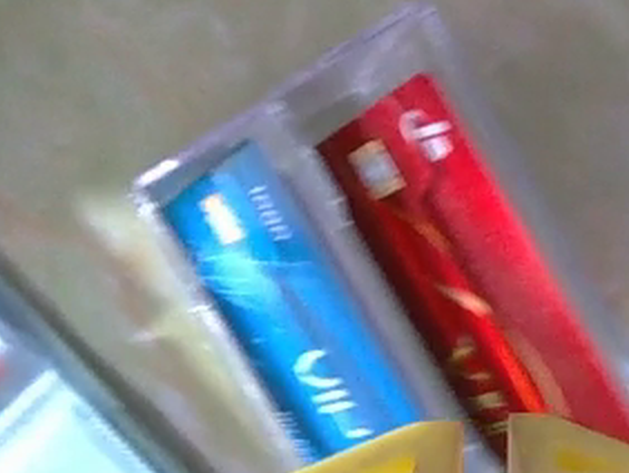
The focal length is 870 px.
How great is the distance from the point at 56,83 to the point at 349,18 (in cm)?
7.3

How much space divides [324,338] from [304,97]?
0.051 metres

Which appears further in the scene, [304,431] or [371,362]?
[304,431]

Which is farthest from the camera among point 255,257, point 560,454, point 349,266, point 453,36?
point 453,36

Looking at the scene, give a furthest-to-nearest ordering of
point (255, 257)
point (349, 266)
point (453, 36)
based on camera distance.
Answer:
1. point (453, 36)
2. point (255, 257)
3. point (349, 266)

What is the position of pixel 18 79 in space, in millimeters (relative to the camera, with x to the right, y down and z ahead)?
(-71, -39, 224)

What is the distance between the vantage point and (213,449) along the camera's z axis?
0.743ft

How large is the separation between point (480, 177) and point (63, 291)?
0.117 m

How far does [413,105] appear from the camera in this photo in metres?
0.157

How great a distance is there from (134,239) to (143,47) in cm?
4.7

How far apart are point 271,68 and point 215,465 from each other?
0.320 ft

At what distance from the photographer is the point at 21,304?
9.01 inches

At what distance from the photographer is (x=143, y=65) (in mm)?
219

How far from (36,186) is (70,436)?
6.0 cm

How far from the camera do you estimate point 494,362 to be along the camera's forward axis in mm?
164

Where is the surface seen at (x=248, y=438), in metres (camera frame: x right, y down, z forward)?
(-0.015, 0.048, 0.225)

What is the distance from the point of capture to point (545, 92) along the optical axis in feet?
0.675

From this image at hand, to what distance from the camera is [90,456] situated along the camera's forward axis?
0.730 ft

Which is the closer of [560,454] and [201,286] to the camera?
[560,454]

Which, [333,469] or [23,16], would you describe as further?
[23,16]

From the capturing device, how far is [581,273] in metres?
0.209

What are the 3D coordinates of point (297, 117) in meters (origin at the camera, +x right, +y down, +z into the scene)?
(-0.003, -0.022, 0.162)

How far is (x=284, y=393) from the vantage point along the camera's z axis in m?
0.203
